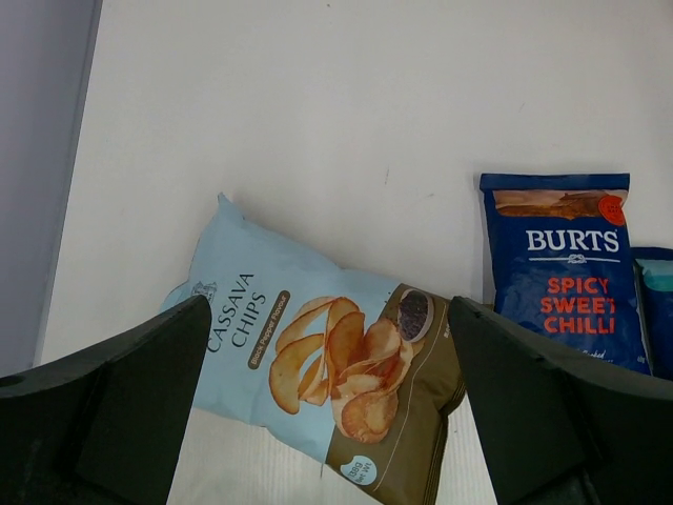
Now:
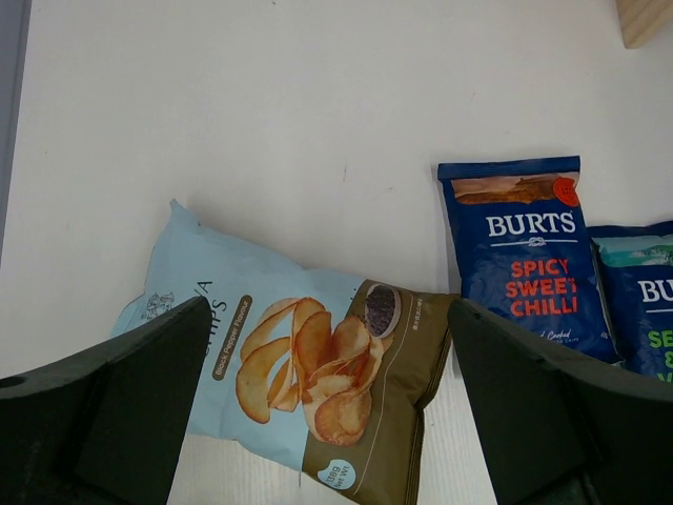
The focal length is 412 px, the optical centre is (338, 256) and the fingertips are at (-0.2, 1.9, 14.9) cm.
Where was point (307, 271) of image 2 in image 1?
[344, 271]
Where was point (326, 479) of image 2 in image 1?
[348, 473]
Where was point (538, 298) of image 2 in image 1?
[574, 316]
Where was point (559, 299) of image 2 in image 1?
[596, 318]
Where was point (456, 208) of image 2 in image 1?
[496, 219]
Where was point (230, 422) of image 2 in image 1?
[261, 410]
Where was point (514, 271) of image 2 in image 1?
[551, 287]
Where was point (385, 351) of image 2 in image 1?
[414, 356]
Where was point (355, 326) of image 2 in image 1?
[387, 329]
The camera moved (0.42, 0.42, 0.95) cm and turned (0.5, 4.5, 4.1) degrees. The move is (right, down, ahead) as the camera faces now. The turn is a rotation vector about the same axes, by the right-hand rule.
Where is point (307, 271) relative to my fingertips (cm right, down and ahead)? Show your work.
In image 1: (344, 271)
Lens distortion: small
Corrected for the turn = (344, 271) rotated by (-0.5, -4.5, -4.1) degrees = (313, 275)
Parallax in x = 313 - 307 = 6 px, too small to triangulate
Depth by eye: about 32.0 cm
Right of the camera = (x - centre x) * depth / focal length = (307 - 338) * 32.0 / 412 = -2.4 cm
Down from the camera = (y - centre y) * depth / focal length = (271 - 256) * 32.0 / 412 = 1.2 cm
Offset = (right, down, depth) - fingertips = (-2.4, 1.2, 32.0) - (-0.2, 1.9, 14.9) = (-2.2, -0.7, 17.1) cm
If I closed now, would that point be between the fingertips? no
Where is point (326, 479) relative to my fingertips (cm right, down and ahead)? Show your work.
In image 1: (348, 473)
Lens distortion: small
Corrected for the turn = (348, 473) rotated by (-0.5, -4.5, -4.1) degrees = (331, 477)
Parallax in x = 331 - 326 = 5 px, too small to triangulate
Depth by eye: about 28.7 cm
Right of the camera: about -0.8 cm
Down from the camera: about 15.7 cm
Offset = (right, down, depth) - fingertips = (-0.8, 15.7, 28.7) - (-0.2, 1.9, 14.9) = (-0.6, 13.8, 13.8) cm
If I closed now, would that point be between the fingertips? no
